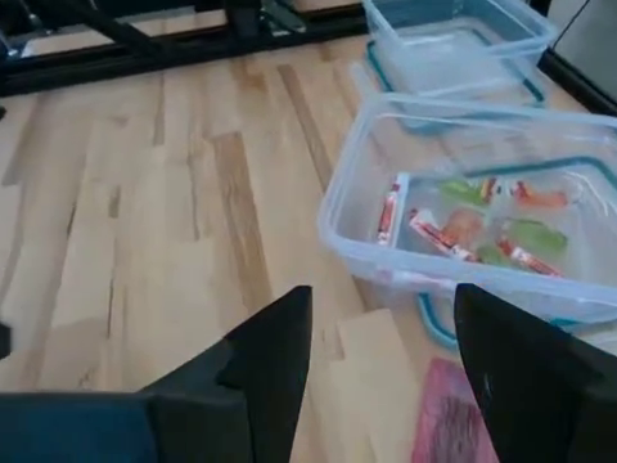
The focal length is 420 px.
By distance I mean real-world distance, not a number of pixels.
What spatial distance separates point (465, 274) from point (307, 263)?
0.152 metres

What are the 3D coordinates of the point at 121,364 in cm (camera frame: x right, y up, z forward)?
(-13.8, -9.9, 32.4)

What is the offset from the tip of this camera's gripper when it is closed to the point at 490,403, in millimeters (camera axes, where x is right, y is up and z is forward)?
(17, -17, -25)

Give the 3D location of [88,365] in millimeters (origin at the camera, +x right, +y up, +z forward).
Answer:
(-164, -100, 327)

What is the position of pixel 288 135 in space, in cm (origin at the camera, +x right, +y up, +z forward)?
(-2.2, 11.1, 49.0)

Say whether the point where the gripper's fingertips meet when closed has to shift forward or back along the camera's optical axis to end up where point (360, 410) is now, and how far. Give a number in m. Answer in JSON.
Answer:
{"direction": "forward", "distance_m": 0.170}

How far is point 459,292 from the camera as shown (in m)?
0.100

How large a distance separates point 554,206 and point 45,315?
435 millimetres

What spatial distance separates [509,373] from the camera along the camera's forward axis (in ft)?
0.245

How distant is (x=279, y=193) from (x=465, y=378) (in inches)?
9.71

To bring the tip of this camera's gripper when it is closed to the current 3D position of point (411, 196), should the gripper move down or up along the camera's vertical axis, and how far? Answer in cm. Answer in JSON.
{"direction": "up", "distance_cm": 5.2}

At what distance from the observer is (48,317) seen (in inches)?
14.20

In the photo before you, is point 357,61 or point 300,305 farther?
point 357,61

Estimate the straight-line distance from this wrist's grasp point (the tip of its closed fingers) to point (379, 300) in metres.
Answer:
0.230

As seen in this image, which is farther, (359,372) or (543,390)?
(359,372)

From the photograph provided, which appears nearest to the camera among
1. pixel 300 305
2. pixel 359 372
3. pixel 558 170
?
pixel 300 305

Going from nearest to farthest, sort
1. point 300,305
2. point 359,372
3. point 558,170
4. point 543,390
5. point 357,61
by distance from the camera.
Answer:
1. point 543,390
2. point 300,305
3. point 359,372
4. point 558,170
5. point 357,61

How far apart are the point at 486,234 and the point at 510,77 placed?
265 mm

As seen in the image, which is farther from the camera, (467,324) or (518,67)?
(518,67)

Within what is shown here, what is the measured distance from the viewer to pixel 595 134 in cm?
32.3

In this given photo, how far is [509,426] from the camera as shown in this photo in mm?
75

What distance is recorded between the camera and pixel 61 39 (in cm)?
72.5

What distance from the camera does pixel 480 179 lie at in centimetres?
39.3

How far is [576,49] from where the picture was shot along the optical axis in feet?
6.375

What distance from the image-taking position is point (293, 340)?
82 mm

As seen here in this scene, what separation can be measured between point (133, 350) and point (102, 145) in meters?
0.287

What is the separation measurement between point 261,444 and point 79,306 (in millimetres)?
351
